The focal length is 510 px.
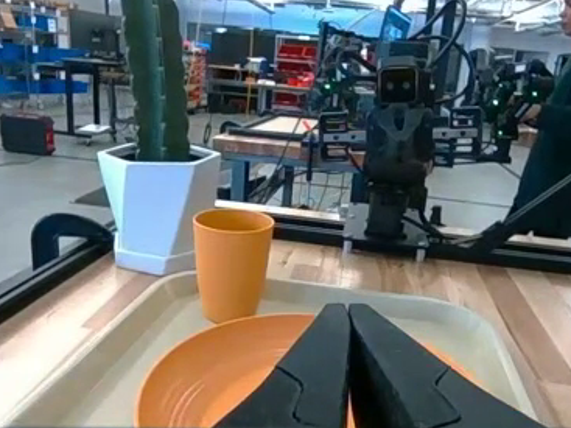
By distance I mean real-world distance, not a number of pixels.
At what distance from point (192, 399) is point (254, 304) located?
150 millimetres

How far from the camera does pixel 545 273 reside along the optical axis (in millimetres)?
716

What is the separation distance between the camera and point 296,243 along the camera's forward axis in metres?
0.77

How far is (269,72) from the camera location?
505.6cm

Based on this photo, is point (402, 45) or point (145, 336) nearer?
point (145, 336)

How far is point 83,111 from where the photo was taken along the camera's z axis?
20.174ft

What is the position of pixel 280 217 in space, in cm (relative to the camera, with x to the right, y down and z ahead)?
(-0.7, 0.6, 83.9)

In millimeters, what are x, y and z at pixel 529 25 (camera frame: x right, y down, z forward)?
(2167, -1666, 4443)

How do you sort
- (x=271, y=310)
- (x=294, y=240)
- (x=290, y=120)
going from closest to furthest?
(x=271, y=310) < (x=294, y=240) < (x=290, y=120)

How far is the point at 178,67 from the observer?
612 mm

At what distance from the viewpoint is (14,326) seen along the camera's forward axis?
48.0 cm

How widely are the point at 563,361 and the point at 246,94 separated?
4.95m

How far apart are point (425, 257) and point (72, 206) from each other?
3562 millimetres

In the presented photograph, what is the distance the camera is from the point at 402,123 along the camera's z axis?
584 millimetres

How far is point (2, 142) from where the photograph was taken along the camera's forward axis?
5441mm

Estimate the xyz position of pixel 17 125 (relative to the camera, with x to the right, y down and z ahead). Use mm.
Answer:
(-2726, -899, 5279)

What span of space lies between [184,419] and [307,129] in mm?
1759

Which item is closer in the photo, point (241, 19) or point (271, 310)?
point (271, 310)

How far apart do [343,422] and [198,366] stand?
0.36 m

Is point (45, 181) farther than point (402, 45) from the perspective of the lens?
Yes

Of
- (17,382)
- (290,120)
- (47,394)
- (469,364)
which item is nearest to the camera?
(47,394)

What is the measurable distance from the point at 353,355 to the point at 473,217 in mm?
3776

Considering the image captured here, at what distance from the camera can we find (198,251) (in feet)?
1.59
